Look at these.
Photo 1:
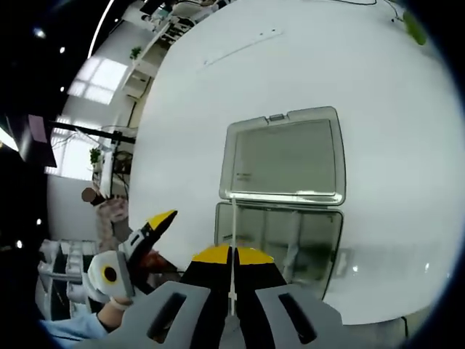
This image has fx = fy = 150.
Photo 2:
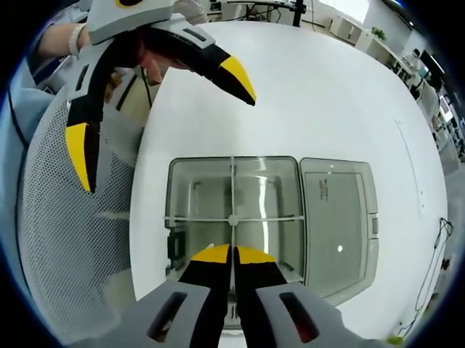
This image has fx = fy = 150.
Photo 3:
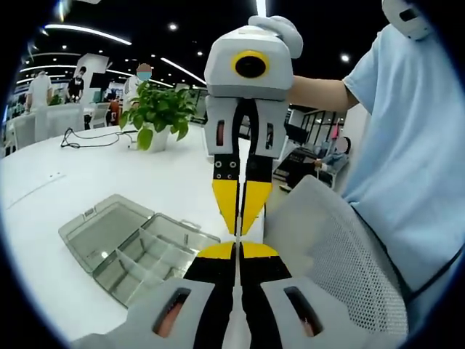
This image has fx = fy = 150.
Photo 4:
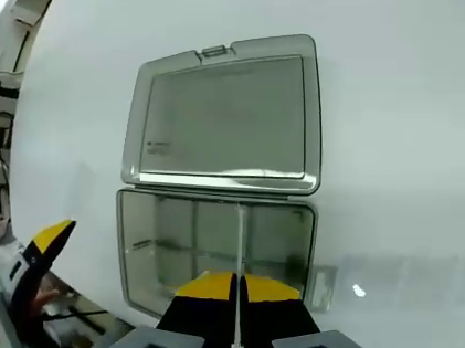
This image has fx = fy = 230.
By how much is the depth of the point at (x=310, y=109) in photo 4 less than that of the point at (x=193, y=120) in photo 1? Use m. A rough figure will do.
0.21 metres
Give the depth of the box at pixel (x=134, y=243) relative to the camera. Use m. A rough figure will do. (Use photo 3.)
0.17 metres
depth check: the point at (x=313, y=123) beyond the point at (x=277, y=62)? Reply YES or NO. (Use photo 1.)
NO
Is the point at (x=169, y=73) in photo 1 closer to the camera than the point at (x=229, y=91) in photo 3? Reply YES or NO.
NO
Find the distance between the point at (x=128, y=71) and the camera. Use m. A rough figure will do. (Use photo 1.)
3.01 metres
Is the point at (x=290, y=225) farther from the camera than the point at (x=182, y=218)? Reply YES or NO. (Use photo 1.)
NO
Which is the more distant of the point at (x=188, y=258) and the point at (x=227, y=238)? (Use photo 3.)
the point at (x=227, y=238)
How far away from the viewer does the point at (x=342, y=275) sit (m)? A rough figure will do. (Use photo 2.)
0.11 metres
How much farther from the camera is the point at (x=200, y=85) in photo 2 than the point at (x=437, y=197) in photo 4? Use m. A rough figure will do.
0.09 metres
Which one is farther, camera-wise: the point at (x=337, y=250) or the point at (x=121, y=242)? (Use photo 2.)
the point at (x=121, y=242)
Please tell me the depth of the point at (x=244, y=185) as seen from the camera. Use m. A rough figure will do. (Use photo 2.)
0.17 metres
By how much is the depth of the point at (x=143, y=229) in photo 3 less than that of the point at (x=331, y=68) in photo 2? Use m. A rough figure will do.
0.06 metres
